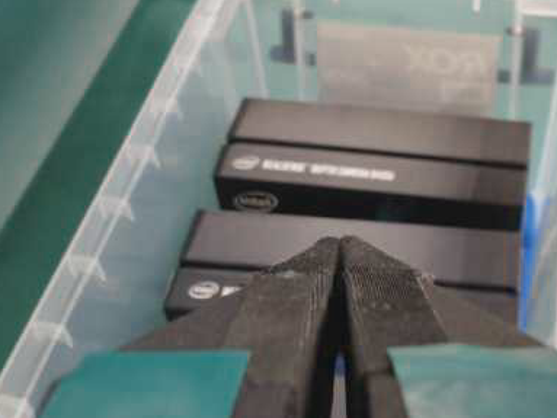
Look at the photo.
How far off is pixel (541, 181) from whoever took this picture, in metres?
0.465
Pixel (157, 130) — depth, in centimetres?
38.7
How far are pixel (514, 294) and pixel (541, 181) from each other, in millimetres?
116
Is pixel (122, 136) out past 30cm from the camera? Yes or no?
yes
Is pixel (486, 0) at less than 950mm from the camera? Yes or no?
yes
